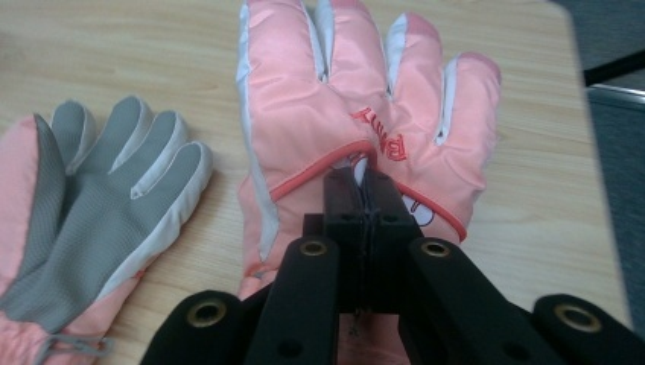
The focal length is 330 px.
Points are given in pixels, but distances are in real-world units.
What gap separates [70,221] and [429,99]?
191mm

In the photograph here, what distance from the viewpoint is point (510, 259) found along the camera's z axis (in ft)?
0.64

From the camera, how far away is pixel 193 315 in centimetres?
5.6

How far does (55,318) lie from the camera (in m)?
0.15

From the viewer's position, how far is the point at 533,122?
249mm

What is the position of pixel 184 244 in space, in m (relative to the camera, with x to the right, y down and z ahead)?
(-0.085, 0.039, 0.205)

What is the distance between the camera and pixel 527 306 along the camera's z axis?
0.597ft

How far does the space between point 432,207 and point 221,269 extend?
5.18 inches

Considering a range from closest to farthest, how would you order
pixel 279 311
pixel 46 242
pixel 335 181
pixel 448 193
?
pixel 279 311, pixel 335 181, pixel 448 193, pixel 46 242

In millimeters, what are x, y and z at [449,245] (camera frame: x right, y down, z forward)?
(29, 14, 74)

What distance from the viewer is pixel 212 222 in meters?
0.21

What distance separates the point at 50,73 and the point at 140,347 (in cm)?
26.0

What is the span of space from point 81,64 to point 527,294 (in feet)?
1.28

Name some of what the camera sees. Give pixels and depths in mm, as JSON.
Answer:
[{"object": "pink-and-grey glove", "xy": [99, 206], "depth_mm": 181}, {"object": "pink glove", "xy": [365, 84], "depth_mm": 140}]

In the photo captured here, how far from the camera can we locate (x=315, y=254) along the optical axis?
7.1cm

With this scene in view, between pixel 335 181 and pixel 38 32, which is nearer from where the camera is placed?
pixel 335 181

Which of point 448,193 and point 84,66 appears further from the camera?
point 84,66

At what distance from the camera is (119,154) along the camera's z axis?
21.0 cm
